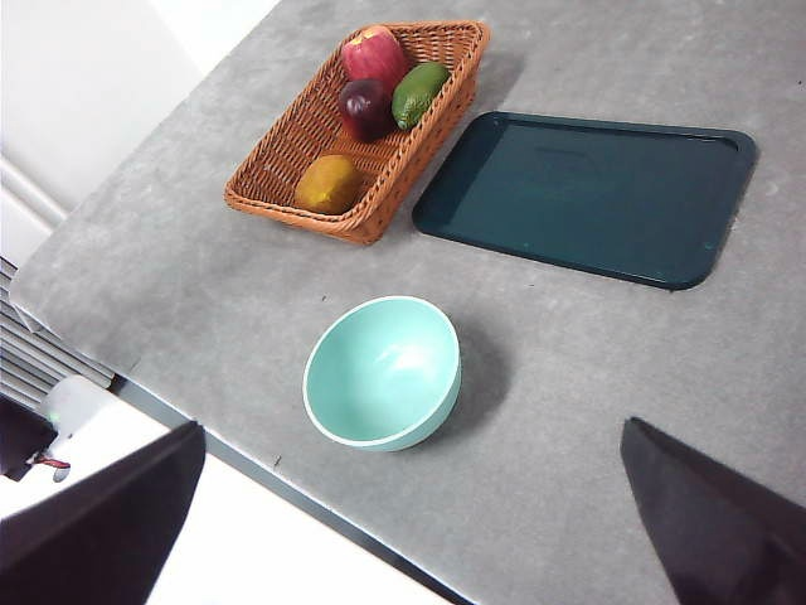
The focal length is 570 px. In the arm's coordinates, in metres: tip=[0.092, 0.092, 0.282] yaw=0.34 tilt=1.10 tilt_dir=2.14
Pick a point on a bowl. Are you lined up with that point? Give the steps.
Bowl: at (382, 372)
Where the gripper would land, going straight down: below the image
Error right in the image ≈ -0.131 m
Error up in the image ≈ 0.187 m
Image right, in the arm's axes = (cos(yaw), sin(yaw)) = (cos(0.34), sin(0.34)) = (0.943, 0.333)
Image up, in the arm's axes = (-sin(yaw), cos(yaw)) = (-0.333, 0.943)
Move = error right * image right + error up * image up = -0.131 * (0.943, 0.333) + 0.187 * (-0.333, 0.943) = (-0.186, 0.133) m
Target = tip + move = (0.092, 0.092) + (-0.186, 0.133) = (-0.094, 0.225) m
Distance to move = sqrt((-0.186)^2 + 0.133^2) = 0.229 m
Lined up (within 0.02 m)? 0.229 >= 0.02, so no
